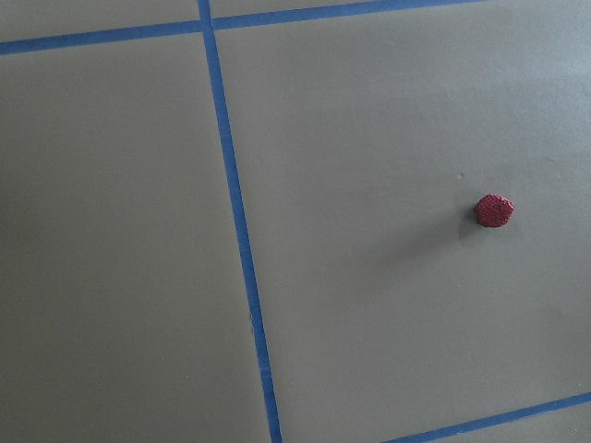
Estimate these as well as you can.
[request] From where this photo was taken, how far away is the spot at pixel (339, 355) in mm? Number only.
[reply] 385
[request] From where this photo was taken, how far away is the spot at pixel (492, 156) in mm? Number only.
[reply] 397
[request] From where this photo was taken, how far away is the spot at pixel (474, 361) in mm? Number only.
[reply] 401
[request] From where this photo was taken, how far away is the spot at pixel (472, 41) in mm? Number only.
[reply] 390
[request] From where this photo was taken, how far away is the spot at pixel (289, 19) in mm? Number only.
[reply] 369
